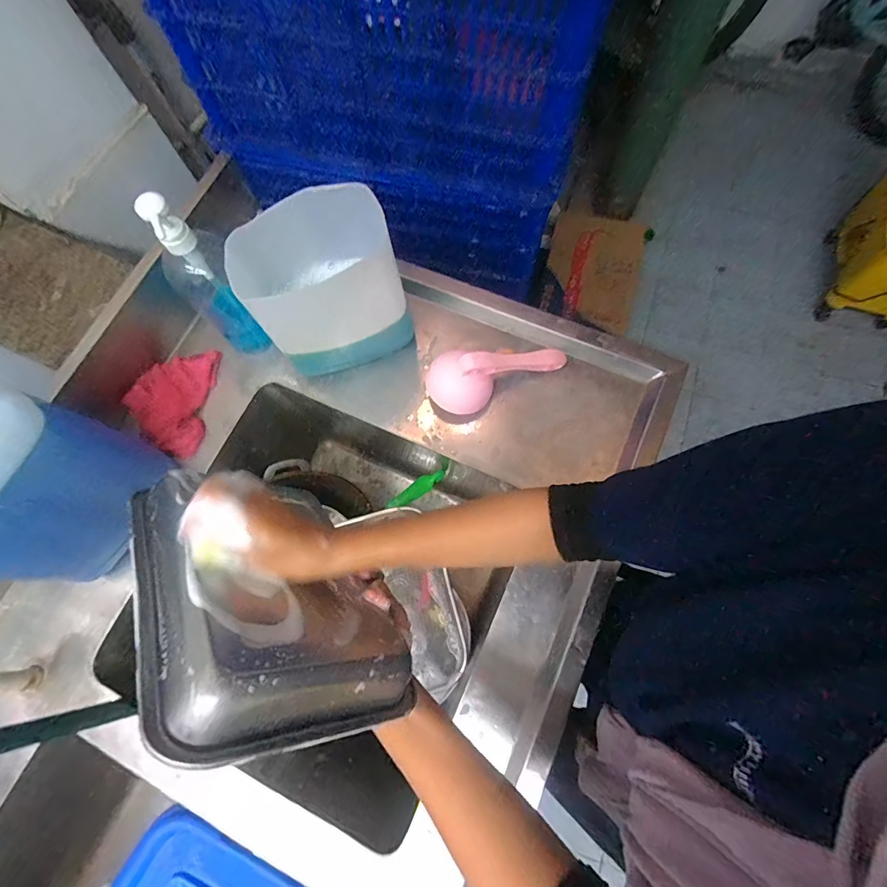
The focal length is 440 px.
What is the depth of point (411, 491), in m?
0.768
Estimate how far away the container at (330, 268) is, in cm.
58.7
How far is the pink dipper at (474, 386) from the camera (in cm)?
62.0
